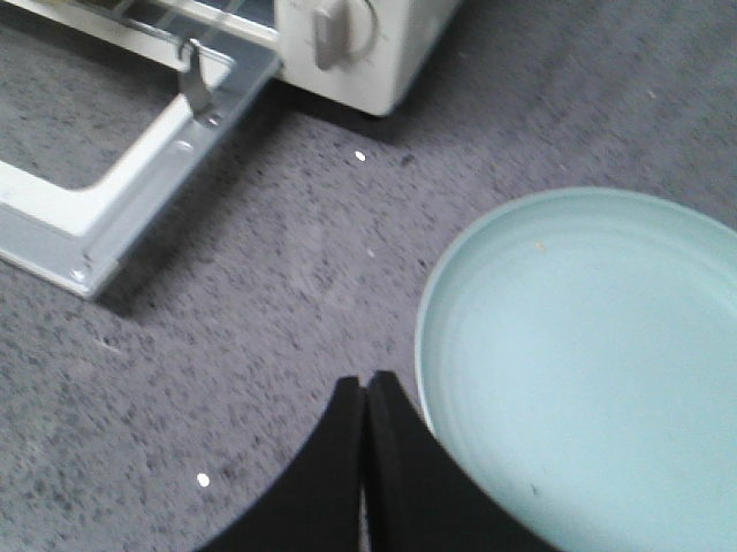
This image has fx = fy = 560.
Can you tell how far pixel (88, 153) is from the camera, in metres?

Around 0.312 metres.

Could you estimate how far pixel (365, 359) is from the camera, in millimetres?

Around 264 millimetres.

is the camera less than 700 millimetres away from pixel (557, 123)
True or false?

True.

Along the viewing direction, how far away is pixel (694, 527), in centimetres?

Around 23.4 centimetres.

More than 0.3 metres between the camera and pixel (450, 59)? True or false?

True.

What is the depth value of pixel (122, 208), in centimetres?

Around 25.4 centimetres.

